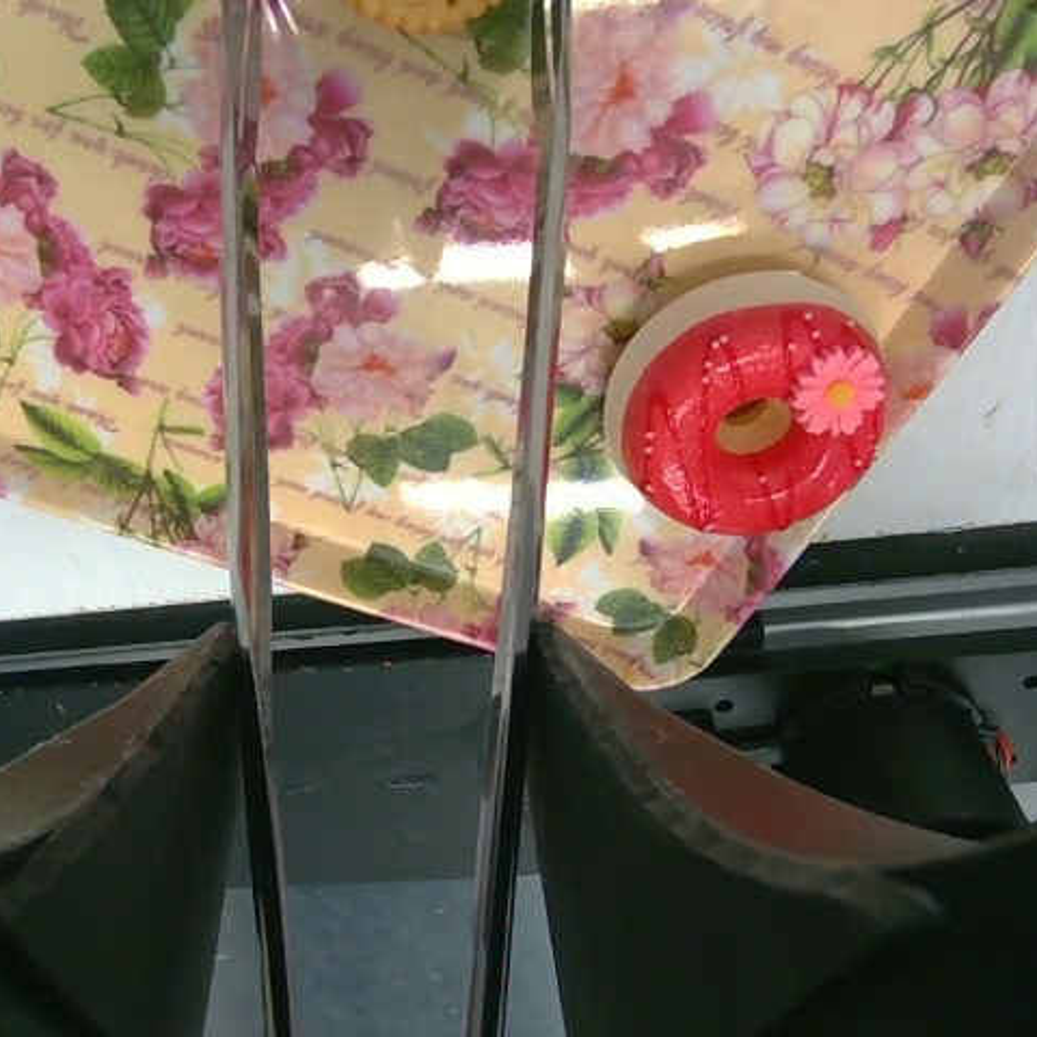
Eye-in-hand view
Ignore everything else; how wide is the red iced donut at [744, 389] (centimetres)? About 6.3cm
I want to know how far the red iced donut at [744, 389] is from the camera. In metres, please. About 0.215m
